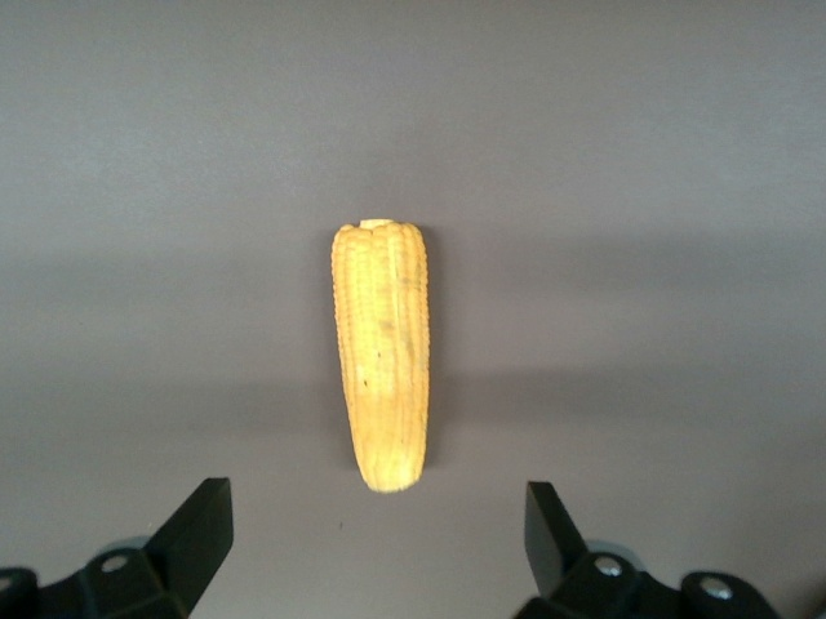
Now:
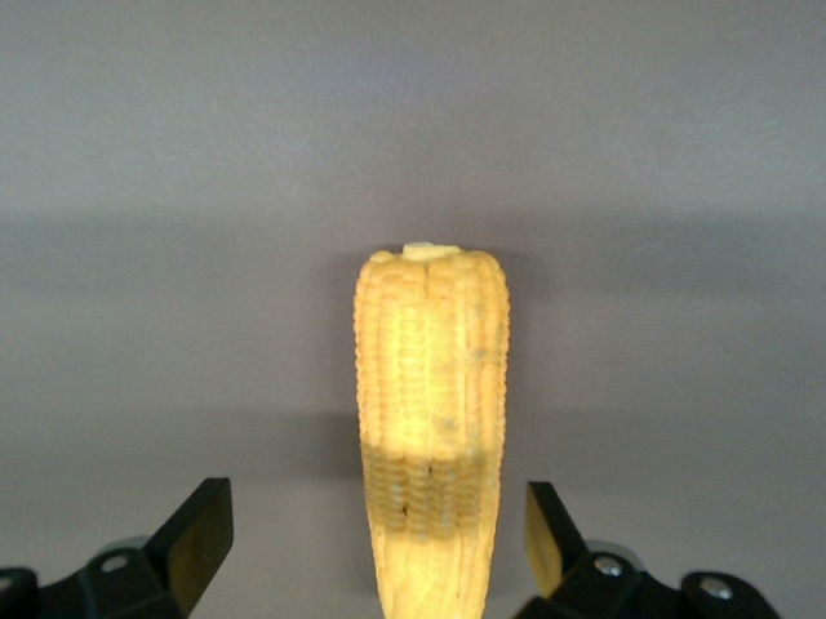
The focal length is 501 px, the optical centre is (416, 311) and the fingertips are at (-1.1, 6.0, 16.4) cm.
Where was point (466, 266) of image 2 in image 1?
[395, 229]
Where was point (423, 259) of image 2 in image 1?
[371, 227]
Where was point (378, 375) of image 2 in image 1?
[346, 298]
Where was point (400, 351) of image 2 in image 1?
[358, 280]
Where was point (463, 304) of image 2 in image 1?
[393, 252]
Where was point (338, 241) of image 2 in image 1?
[321, 222]
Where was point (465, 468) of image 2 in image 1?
[400, 353]
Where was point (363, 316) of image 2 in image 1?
[336, 263]
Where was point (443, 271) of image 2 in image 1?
[381, 232]
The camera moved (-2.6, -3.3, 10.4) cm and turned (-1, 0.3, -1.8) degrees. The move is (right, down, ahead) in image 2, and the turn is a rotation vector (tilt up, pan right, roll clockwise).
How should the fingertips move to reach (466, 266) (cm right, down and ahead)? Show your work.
In image 1: (395, 229)
Lens distortion: small
Without the rotation = (395, 229) rotated by (1, -0.3, 1.8) degrees = (395, 219)
Parallax in x = 395 - 466 = -71 px
Pixels from centre = 395 - 416 = -21 px
Depth = (focal length * move right - pixels from centre * move ahead) / parallax = (501 * (-2.6) - (-21) * 10.4) / (-71) = (-1302.6 - (-218.4)) / (-71) = -1084.2 / (-71) = 15.3 cm
Right of the camera = (x - centre x) * depth / focal length = (466 - 416) * 15.3 / 501 = 1.5 cm
Down from the camera = (y - centre y) * depth / focal length = (266 - 311) * 15.3 / 501 = -1.4 cm
Offset = (right, down, depth) - fingertips = (1.5, -1.4, 15.3) - (-1.1, 6.0, 16.4) = (2.6, -7.4, -1.1) cm
If I closed now, would that point be between the fingertips? no
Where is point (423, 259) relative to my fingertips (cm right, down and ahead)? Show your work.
In image 1: (371, 227)
Lens distortion: small
Without the rotation = (371, 227) rotated by (1, -0.3, 1.8) degrees = (371, 217)
Parallax in x = 371 - 423 = -52 px
Pixels from centre = 371 - 416 = -45 px
Depth = (focal length * move right - pixels from centre * move ahead) / parallax = (501 * (-2.6) - (-45) * 10.4) / (-52) = (-1302.6 - (-468)) / (-52) = -834.6 / (-52) = 16.1 cm
Right of the camera = (x - centre x) * depth / focal length = (423 - 416) * 16.1 / 501 = 0.2 cm
Down from the camera = (y - centre y) * depth / focal length = (259 - 311) * 16.1 / 501 = -1.7 cm
Offset = (right, down, depth) - fingertips = (0.2, -1.7, 16.1) - (-1.1, 6.0, 16.4) = (1.3, -7.7, -0.3) cm
If I closed now, would that point be between the fingertips? no
